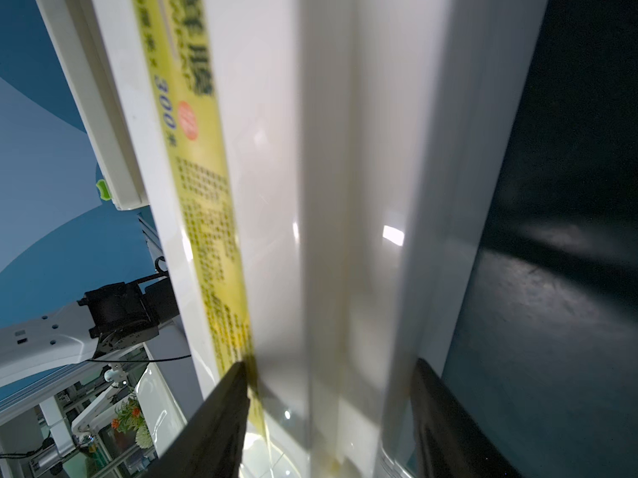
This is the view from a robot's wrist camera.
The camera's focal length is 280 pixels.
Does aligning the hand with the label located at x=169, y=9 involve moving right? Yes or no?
No.

